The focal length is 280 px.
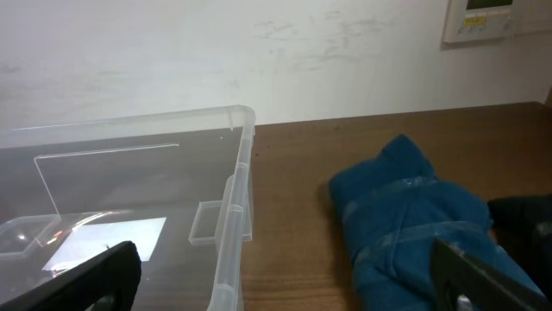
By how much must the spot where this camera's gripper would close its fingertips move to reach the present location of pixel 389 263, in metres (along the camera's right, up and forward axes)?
(0.097, -0.055, 0.137)

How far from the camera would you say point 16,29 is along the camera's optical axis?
0.532m

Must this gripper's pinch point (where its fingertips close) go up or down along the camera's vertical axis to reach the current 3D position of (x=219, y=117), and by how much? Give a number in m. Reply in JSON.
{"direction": "up", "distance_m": 0.080}

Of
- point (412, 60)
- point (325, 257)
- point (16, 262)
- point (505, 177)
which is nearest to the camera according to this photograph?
point (325, 257)

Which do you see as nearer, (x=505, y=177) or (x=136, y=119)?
(x=136, y=119)

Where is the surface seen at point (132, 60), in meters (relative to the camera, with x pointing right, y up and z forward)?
(-0.285, 0.189, 0.562)

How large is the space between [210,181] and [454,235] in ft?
0.934

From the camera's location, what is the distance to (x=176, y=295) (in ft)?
0.896

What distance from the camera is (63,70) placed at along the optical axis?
569 millimetres

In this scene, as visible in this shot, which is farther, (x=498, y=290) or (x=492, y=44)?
(x=492, y=44)

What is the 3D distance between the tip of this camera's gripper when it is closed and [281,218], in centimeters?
26.7

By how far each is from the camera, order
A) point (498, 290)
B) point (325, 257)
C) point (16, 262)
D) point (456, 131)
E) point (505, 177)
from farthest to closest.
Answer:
point (456, 131), point (505, 177), point (16, 262), point (325, 257), point (498, 290)

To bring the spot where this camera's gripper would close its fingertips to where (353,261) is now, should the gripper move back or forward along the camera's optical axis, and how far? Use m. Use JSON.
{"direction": "forward", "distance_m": 0.170}

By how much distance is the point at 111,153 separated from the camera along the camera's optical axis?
35.5 cm

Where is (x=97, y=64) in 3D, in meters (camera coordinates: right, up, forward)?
(-0.357, 0.183, 0.564)

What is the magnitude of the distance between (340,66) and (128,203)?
45.5 centimetres

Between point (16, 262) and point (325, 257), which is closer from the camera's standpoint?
point (325, 257)

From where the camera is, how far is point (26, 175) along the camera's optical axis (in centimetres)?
36.7

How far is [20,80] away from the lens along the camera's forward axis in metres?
0.577

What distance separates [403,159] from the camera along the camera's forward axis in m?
0.320

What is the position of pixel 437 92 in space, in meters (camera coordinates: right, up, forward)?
(0.350, 0.133, 0.592)

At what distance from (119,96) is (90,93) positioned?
0.061 m

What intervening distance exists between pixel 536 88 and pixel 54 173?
888mm

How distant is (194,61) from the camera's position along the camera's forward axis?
56.4cm

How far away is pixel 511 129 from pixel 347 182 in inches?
15.66

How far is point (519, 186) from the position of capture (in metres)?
0.370

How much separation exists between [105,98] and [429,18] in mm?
672
